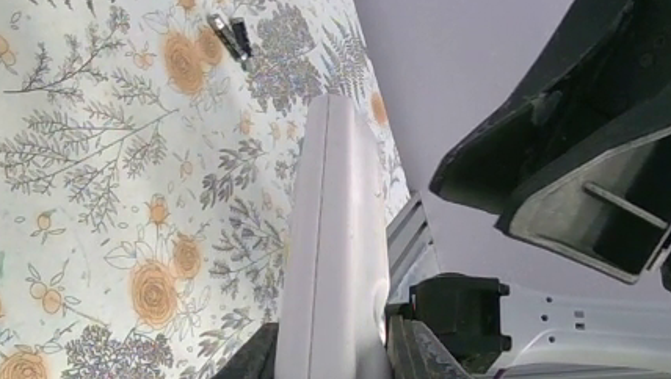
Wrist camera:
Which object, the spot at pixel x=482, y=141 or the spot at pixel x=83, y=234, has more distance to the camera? the spot at pixel x=83, y=234
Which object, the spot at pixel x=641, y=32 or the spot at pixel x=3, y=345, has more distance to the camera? the spot at pixel x=3, y=345
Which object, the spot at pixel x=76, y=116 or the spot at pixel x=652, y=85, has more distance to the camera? the spot at pixel x=76, y=116
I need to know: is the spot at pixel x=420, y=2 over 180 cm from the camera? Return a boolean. false
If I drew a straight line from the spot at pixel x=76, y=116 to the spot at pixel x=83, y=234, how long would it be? approx. 6.8 cm
